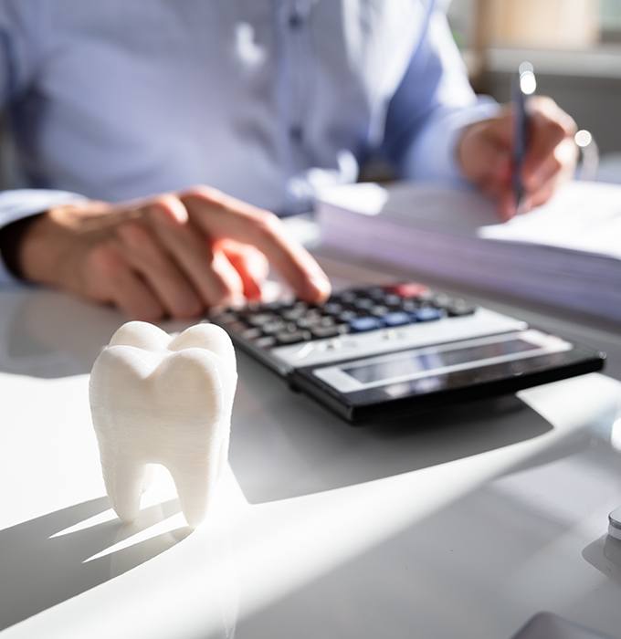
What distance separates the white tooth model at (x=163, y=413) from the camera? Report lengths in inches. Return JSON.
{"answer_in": 19.7}
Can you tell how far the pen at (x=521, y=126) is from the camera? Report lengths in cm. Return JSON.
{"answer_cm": 94.4}
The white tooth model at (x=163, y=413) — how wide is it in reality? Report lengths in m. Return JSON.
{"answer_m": 0.055}
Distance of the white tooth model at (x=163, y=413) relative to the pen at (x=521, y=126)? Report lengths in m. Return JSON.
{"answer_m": 0.524}
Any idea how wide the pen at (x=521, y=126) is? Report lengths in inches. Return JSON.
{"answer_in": 0.3}
